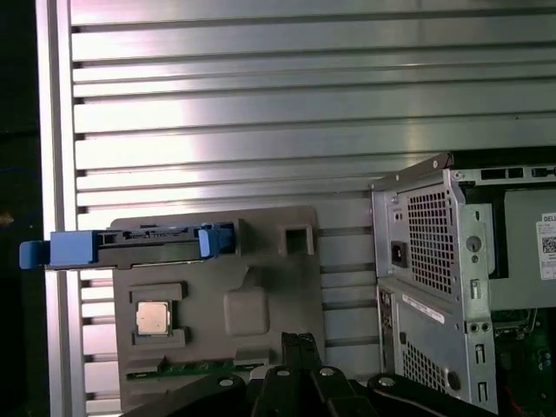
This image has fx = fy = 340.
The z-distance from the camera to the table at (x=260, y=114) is 37.4 cm.
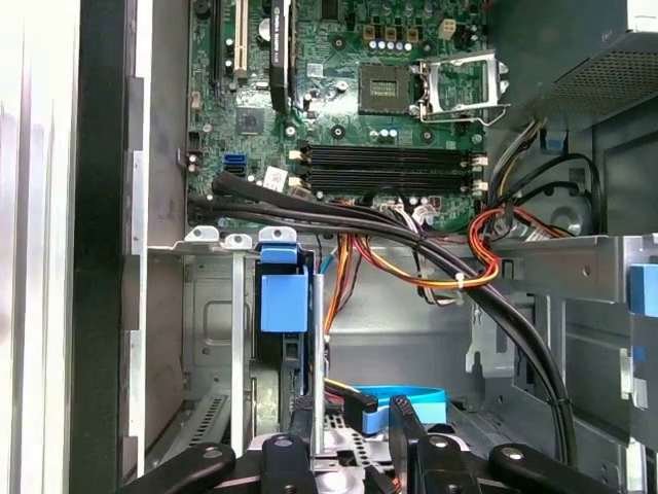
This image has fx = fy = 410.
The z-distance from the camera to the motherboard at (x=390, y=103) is 33.6 cm.
